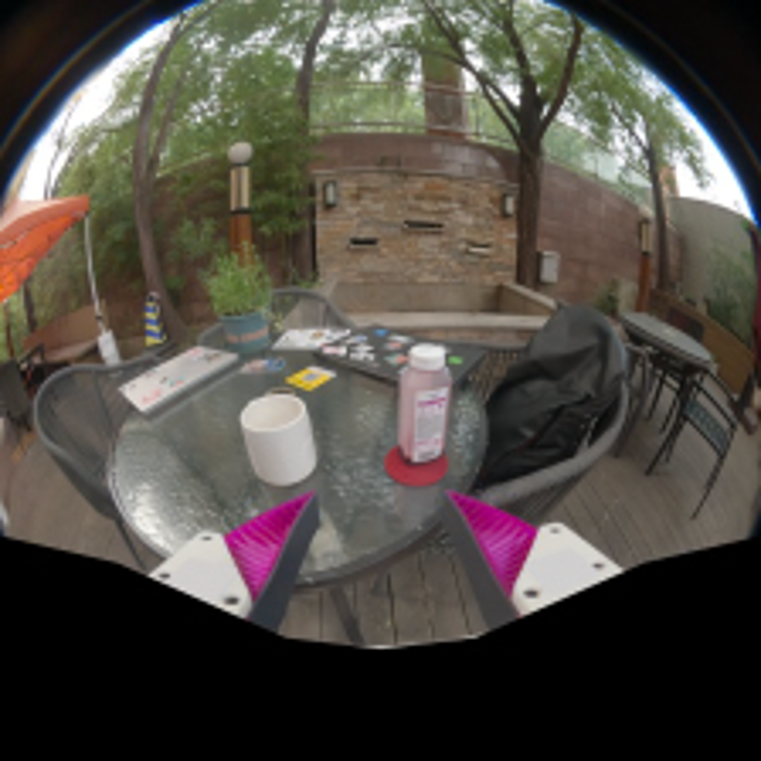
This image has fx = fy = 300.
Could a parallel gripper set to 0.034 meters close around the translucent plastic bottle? no
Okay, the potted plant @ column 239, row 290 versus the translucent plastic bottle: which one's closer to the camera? translucent plastic bottle
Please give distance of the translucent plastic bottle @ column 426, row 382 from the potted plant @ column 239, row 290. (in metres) 0.595
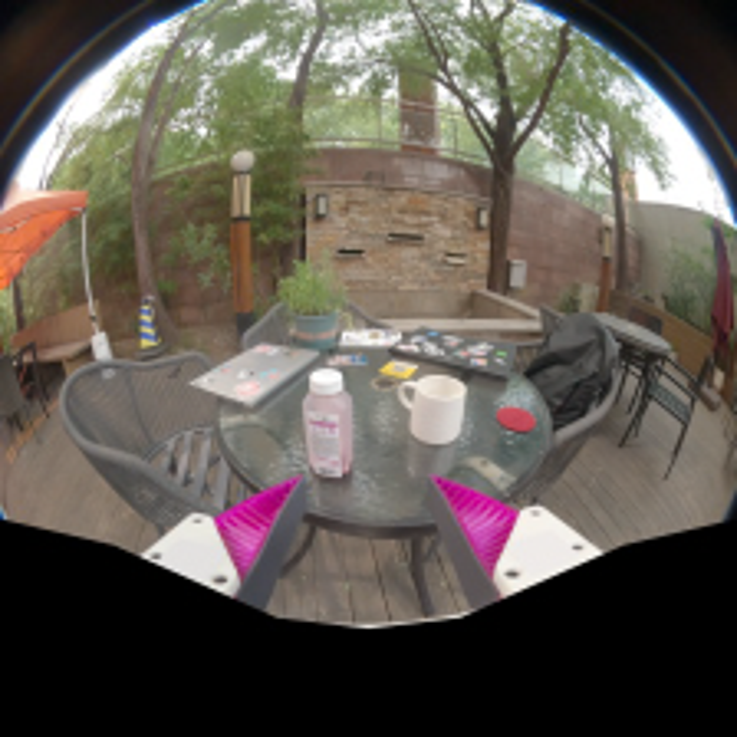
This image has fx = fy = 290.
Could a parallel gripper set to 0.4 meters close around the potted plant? yes
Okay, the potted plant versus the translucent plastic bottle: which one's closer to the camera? translucent plastic bottle
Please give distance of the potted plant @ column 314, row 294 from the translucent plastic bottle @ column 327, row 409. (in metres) 0.528
